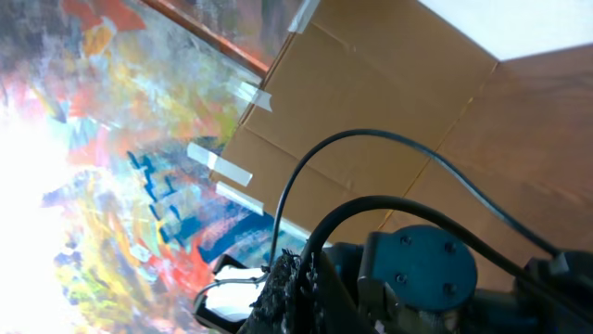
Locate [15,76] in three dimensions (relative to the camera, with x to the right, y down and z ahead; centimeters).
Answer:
(-84.7, -27.0, 90.7)

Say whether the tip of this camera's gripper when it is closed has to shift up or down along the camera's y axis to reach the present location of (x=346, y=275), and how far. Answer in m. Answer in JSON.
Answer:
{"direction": "down", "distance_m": 0.062}

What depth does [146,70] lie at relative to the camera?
92.2cm

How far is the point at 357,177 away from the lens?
3.295 feet

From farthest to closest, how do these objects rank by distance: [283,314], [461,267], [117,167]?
[117,167]
[461,267]
[283,314]

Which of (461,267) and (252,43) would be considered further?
(252,43)

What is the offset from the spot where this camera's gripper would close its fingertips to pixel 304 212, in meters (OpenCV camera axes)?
(0.037, 0.128, 0.937)

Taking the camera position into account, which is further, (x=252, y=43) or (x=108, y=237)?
(x=108, y=237)

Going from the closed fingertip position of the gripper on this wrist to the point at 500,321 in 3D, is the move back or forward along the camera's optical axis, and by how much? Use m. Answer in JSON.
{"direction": "forward", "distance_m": 0.122}

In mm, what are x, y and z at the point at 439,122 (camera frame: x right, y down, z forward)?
(472, -137, 968)

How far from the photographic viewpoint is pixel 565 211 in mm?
516

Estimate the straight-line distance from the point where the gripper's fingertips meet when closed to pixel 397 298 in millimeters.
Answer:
119

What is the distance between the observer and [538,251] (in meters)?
0.519

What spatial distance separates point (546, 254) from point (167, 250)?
103.9 cm

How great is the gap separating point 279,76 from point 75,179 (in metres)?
0.751

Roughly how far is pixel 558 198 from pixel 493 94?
43.4 cm

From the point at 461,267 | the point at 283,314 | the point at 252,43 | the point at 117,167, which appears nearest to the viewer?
the point at 283,314

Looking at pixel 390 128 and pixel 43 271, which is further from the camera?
pixel 43 271

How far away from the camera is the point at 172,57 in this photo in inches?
36.08

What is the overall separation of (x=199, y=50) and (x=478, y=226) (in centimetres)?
88.7

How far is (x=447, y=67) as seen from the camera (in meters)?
0.933

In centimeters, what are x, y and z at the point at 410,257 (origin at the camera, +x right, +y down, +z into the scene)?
(7.8, 6.1, 20.0)

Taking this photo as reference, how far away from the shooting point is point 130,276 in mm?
1065

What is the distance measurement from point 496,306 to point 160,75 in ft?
3.214

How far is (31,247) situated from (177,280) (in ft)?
1.634

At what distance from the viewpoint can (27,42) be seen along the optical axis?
0.889 meters

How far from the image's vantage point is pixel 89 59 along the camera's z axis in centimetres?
90.9
